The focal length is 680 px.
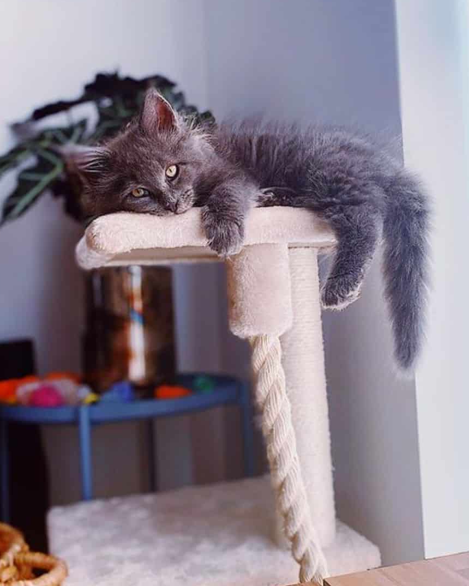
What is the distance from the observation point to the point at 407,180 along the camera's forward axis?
2.67 ft

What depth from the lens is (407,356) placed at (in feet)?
2.64

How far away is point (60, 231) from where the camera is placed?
1832 mm

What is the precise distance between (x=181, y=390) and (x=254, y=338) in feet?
2.03

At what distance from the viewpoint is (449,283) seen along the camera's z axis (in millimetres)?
961

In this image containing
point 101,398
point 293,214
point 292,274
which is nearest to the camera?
point 293,214

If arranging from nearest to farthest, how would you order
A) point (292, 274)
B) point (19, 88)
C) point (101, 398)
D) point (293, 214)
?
point (293, 214), point (292, 274), point (101, 398), point (19, 88)

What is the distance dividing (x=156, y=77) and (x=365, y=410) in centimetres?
85

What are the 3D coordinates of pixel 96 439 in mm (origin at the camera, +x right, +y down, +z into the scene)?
(-376, 400, 1868)

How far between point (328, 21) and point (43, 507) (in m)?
1.25

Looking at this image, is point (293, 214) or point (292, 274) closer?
point (293, 214)

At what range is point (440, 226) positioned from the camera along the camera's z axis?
958mm

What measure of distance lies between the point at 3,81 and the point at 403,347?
1.40 metres

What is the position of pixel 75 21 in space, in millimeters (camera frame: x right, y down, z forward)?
(-430, -735, 1814)

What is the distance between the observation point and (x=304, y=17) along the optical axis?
4.09 feet

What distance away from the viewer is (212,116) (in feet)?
3.17

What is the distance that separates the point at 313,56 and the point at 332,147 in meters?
0.47

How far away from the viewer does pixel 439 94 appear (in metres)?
0.95

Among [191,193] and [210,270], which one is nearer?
[191,193]

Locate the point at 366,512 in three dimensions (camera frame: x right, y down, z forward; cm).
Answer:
(21, 35, 109)

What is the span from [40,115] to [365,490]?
1062 millimetres

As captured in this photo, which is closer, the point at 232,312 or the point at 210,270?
the point at 232,312

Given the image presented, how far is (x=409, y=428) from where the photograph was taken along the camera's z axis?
96 centimetres
